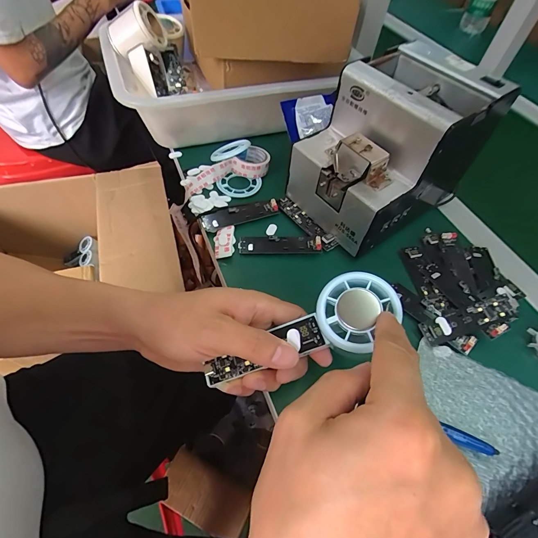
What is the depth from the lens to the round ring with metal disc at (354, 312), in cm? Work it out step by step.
Edges: (315, 312), (402, 312)
True size across the line of sight ≈ 6.4 cm
Size in the image = 402 - 315 = 87 px
Focal length ≈ 320 px
Depth = focal length · true size / size in the image = 320 · 6.4 / 87 = 23.5 cm
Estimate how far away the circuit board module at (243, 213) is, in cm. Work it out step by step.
Edges: (200, 226), (277, 203)
True size across the line of sight ≈ 9.6 cm
Size in the image = √((277 - 200)² + (226 - 203)²) = 80 px
Depth = focal length · true size / size in the image = 320 · 9.6 / 80 = 38.4 cm
